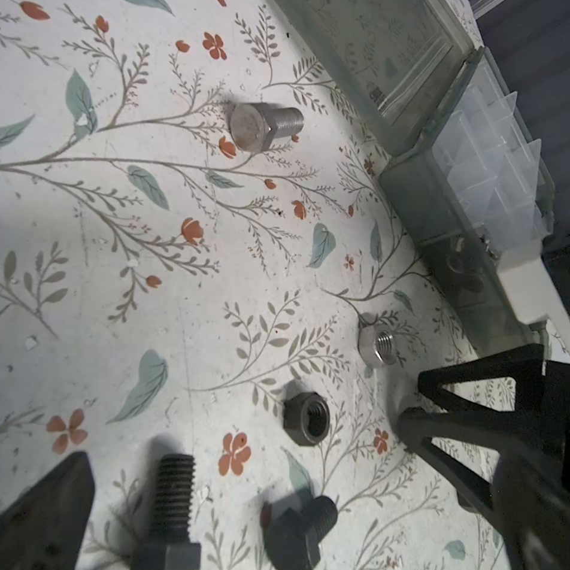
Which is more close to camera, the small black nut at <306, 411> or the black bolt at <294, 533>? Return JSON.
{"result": "black bolt"}
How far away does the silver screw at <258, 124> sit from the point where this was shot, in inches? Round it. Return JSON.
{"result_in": 8}
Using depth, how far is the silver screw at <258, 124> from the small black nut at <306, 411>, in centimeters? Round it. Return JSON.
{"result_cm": 14}
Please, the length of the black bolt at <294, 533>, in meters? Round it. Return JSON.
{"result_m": 0.04}
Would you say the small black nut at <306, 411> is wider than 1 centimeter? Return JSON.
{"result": true}
